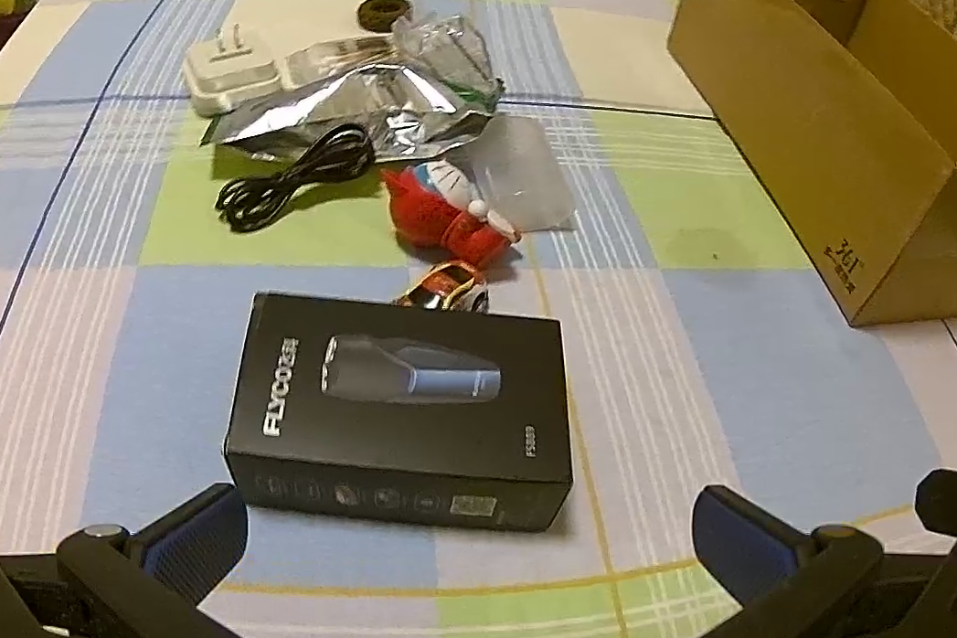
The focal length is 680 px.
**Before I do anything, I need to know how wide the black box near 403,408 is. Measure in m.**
The black box near 403,408: about 0.087 m.

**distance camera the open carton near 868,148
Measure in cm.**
34.3 cm, roughly.

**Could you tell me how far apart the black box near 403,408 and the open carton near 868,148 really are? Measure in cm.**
Best guess: 30.6 cm.

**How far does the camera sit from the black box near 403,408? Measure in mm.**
251 mm, roughly.

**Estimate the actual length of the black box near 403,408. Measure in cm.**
It's about 12.6 cm long.

